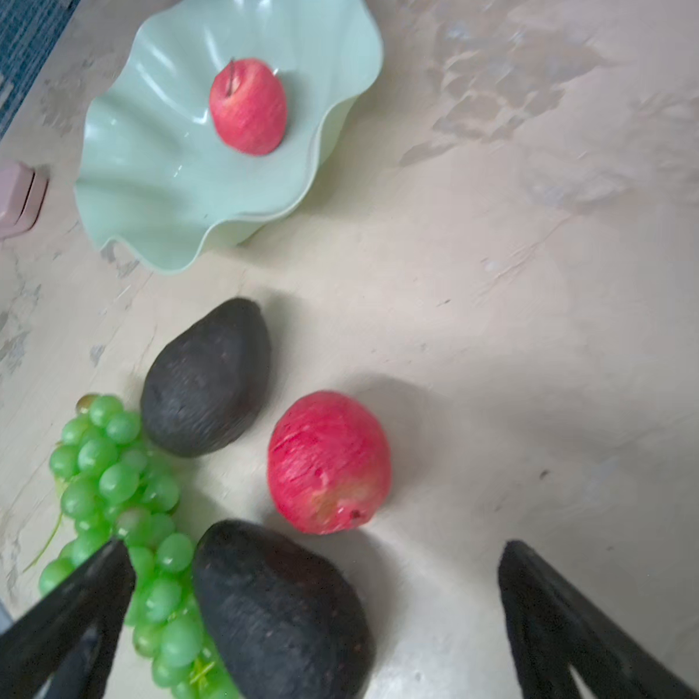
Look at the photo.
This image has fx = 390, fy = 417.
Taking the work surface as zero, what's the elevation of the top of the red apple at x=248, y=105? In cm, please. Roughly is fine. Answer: 5 cm
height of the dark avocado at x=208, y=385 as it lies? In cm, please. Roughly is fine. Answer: 6 cm
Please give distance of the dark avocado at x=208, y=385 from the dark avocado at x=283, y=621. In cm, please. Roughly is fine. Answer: 10 cm
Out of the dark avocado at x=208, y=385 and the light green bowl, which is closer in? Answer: The dark avocado
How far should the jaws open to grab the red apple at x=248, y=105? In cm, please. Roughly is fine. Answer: 5 cm
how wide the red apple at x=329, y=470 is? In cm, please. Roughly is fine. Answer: 5 cm
